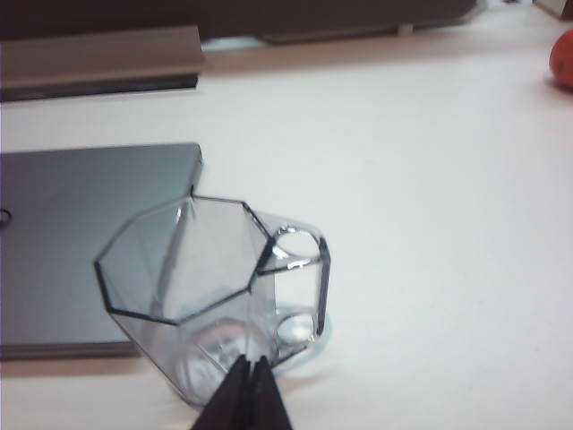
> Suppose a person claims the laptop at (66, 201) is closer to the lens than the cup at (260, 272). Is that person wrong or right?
wrong
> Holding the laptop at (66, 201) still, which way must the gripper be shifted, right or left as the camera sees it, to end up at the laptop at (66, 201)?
left
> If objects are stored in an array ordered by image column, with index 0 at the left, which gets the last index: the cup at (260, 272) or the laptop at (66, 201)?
the cup
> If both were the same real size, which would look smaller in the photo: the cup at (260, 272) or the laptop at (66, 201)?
the laptop
